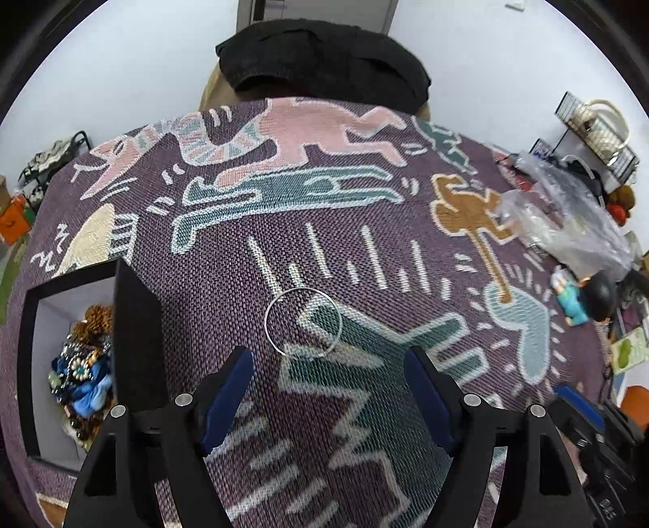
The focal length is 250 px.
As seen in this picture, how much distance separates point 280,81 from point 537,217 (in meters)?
0.496

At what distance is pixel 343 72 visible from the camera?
380 mm

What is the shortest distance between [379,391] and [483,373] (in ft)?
0.304

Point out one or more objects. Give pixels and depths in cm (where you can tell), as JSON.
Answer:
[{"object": "black jewelry box", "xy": [135, 337], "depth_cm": 10.1}, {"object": "patterned woven cloth", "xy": [365, 252], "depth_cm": 20.1}, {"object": "thin wire bangle", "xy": [303, 322]}]

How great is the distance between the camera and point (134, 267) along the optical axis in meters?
0.159

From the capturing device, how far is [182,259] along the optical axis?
171mm

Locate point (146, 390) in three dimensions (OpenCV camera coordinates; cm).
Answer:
(-9.5, 5.7, 9.7)

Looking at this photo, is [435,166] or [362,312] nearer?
[362,312]

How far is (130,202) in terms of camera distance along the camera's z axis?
0.627 feet

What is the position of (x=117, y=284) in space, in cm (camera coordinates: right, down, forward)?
(-10.4, 0.1, 9.2)

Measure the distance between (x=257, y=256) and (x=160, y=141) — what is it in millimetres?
235

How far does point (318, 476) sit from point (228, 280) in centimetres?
14.3

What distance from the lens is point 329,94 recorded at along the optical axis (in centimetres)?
41.1

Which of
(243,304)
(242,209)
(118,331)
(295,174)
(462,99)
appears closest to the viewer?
(118,331)

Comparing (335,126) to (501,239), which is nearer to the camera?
(501,239)

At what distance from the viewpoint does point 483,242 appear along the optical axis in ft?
0.782

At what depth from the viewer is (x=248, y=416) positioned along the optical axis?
0.419 feet

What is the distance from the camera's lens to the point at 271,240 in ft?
0.630
